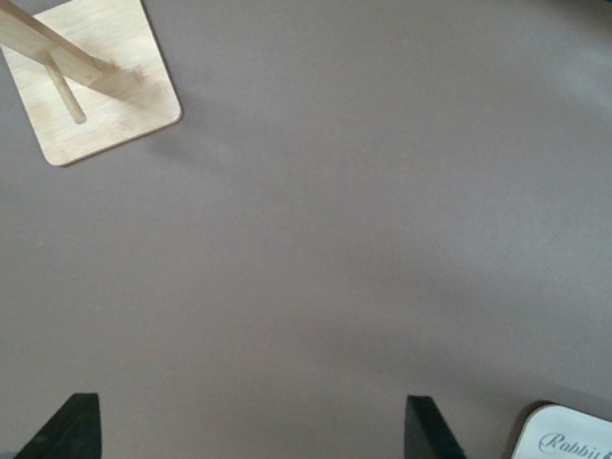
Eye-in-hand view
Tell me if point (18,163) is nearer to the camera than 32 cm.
No.
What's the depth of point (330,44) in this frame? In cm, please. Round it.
Approx. 57 cm.
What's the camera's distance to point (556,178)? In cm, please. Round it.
Approx. 60 cm.
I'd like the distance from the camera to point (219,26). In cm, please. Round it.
Approx. 57 cm.
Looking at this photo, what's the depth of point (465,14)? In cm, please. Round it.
Approx. 58 cm.
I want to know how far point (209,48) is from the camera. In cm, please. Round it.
Approx. 57 cm.
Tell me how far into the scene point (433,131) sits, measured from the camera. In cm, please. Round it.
Approx. 59 cm.
